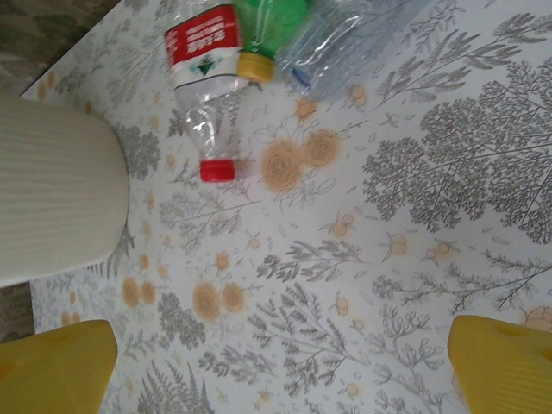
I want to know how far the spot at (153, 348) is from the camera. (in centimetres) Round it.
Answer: Roughly 42 cm
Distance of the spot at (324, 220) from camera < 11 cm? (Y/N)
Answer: N
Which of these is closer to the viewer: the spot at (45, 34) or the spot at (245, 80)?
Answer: The spot at (245, 80)
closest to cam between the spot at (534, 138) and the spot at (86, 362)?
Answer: The spot at (86, 362)
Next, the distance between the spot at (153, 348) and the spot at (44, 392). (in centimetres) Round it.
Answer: Roughly 40 cm
